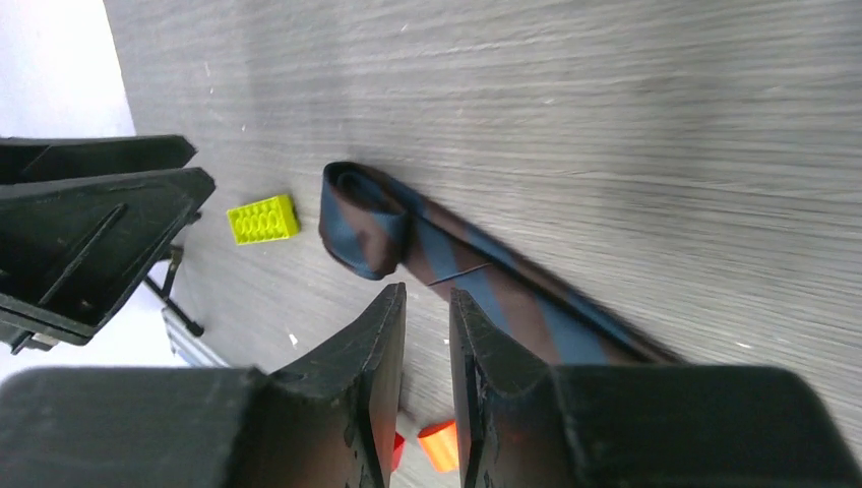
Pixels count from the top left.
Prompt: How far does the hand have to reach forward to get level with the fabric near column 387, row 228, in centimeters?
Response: ~6.8cm

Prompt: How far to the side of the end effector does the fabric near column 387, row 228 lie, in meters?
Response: 0.021m left

